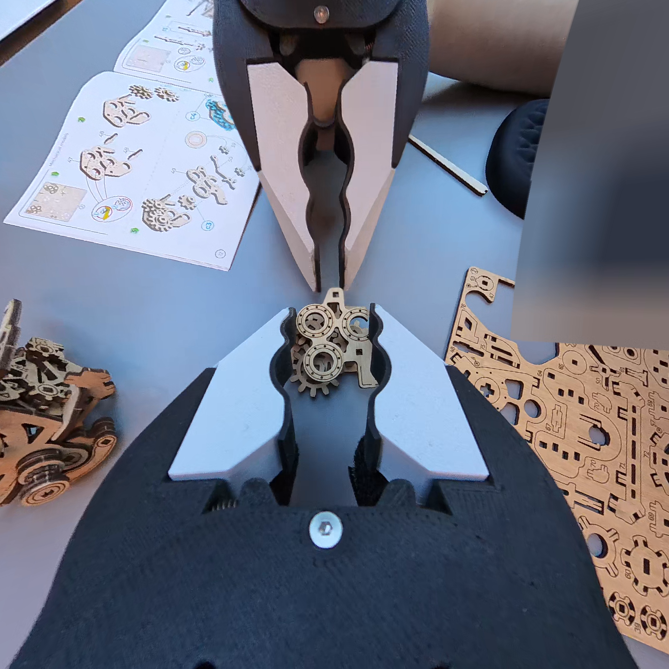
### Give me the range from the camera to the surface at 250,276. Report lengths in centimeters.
17.6 cm

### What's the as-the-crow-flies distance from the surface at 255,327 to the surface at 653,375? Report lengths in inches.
9.7 in

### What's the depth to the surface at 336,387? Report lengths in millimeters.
157 mm

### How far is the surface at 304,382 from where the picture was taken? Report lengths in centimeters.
14.9 cm

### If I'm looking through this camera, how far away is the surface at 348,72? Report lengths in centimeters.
14.1 cm

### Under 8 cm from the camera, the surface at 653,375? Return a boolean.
False

